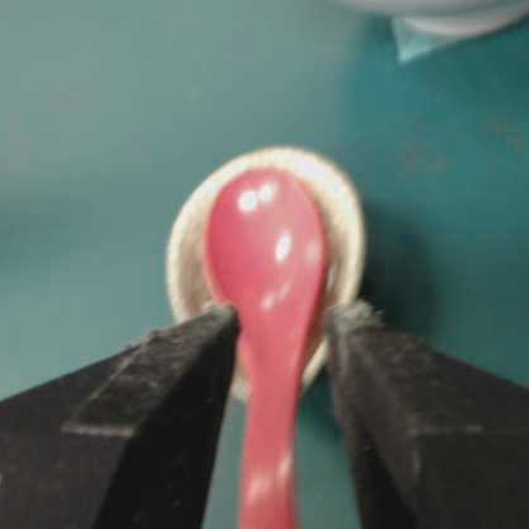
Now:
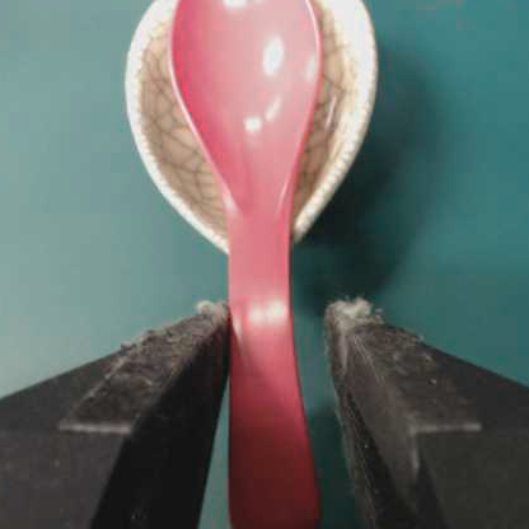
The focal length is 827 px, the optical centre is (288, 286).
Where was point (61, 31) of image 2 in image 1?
[128, 217]
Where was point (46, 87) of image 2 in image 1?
[117, 266]
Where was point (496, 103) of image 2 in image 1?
[476, 249]
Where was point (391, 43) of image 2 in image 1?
[388, 205]
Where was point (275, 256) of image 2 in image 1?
[275, 409]
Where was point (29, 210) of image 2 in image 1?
hidden
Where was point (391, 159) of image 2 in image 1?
[389, 306]
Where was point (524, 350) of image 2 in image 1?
hidden
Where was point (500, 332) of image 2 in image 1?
hidden
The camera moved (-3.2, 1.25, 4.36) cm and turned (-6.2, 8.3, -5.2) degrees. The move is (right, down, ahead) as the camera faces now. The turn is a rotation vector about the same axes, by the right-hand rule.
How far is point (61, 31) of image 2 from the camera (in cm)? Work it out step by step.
Same point in image 1: (128, 217)
Lens distortion: small
Without the rotation = (128, 217) rotated by (6.2, -8.3, 5.2) degrees = (7, 100)
Disparity in y = 100 − 31 = 69 px
Pixels from centre = 100 − 286 = -186 px
Depth = (focal length × move down − pixels from centre × move ahead) ÷ disparity = (827 × 1.25 − (-186) × 4.36) ÷ 69 = (1033.75 − (-810.96)) ÷ 69 = 1844.71 ÷ 69 = 26.7 cm
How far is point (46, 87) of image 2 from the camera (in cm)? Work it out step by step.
Same point in image 1: (117, 266)
Lens distortion: small
Without the rotation = (117, 266) rotated by (6.2, -8.3, 5.2) degrees = (-8, 151)
Disparity in y = 151 − 87 = 64 px
Pixels from centre = 151 − 286 = -135 px
Depth = (focal length × move down − pixels from centre × move ahead) ÷ disparity = (827 × 1.25 − (-135) × 4.36) ÷ 64 = (1033.75 − (-588.6)) ÷ 64 = 1622.35 ÷ 64 = 25.3 cm
